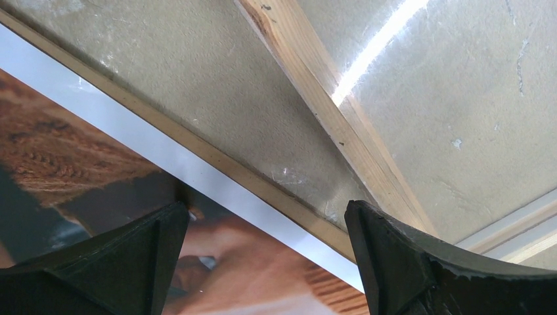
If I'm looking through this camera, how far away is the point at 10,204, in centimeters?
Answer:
Looks like 13.8 centimeters.
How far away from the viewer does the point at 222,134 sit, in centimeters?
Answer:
The depth is 13.9 centimeters.
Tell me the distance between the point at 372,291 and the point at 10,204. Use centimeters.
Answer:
approx 17.7 centimeters
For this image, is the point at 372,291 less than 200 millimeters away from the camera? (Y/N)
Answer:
Y
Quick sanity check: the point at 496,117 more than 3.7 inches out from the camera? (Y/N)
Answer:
Y
